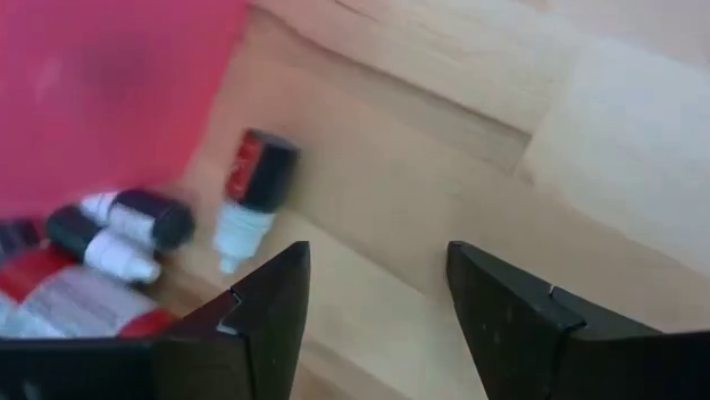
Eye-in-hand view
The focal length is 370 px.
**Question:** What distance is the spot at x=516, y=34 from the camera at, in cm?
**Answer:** 10.5 centimetres.

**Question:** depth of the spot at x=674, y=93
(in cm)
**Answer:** 9.4 centimetres.

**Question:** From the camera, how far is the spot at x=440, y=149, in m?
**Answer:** 0.113 metres.

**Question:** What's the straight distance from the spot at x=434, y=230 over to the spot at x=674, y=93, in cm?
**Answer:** 7.1 centimetres.

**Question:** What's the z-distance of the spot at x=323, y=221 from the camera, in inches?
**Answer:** 5.0 inches.

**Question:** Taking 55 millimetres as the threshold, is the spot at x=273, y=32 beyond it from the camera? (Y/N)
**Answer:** Y.

